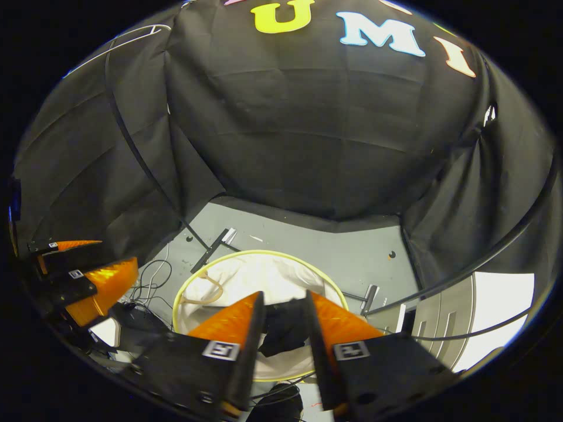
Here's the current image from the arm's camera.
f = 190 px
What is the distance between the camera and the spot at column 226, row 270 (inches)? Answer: ~21.6 inches.
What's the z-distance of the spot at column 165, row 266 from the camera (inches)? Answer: ~33.8 inches.
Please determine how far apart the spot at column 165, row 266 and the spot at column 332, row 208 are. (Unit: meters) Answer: ~0.997 meters.
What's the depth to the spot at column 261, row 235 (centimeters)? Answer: ~97.7 centimeters.
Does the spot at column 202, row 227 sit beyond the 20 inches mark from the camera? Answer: Yes.
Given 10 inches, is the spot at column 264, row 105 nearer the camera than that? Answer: No.
